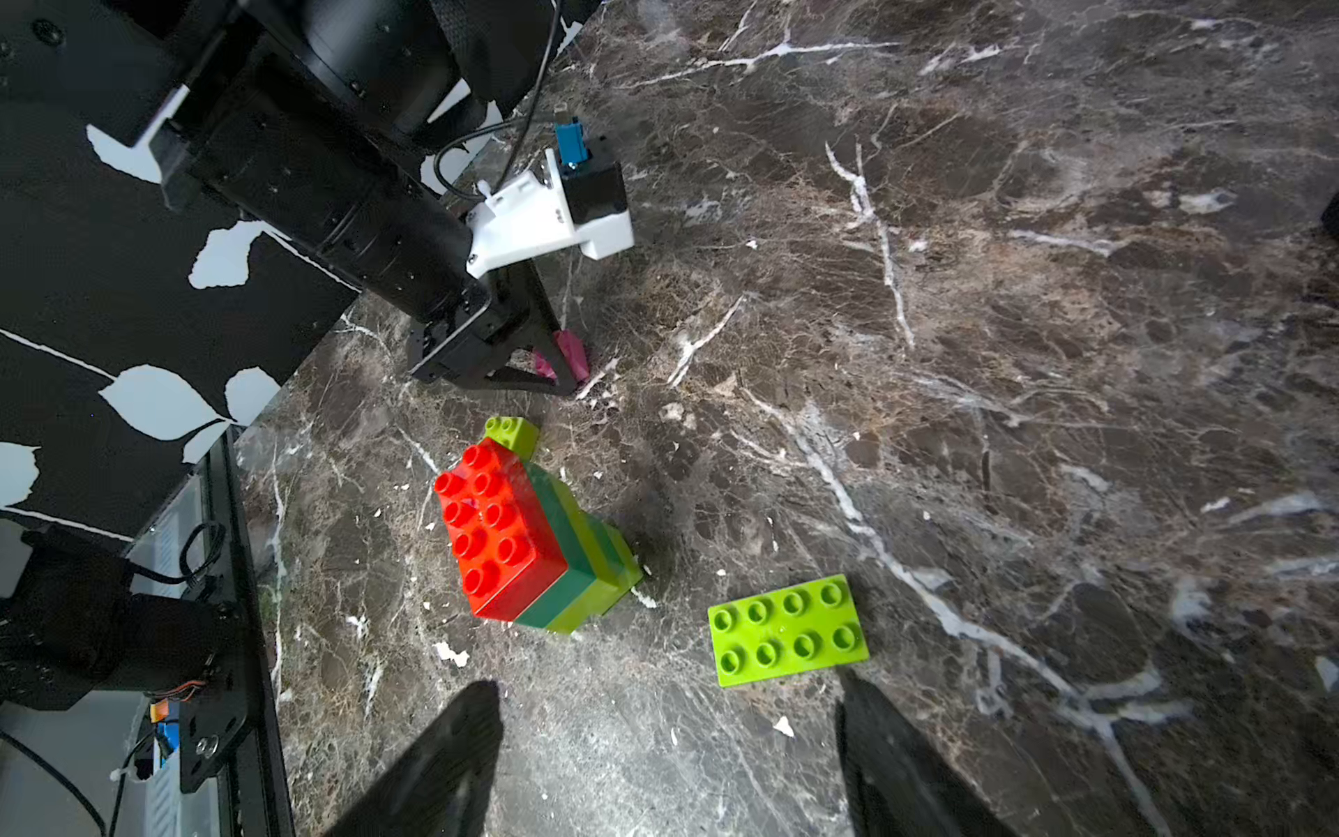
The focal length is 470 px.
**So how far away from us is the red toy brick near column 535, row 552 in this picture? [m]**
Somewhere near 0.17 m.

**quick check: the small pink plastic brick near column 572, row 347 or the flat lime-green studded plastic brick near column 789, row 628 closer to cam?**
The nearer one is the flat lime-green studded plastic brick.

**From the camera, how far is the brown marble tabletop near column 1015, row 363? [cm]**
The brown marble tabletop near column 1015, row 363 sits about 21 cm away.

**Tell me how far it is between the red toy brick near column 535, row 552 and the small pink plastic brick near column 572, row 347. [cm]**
The distance is about 19 cm.

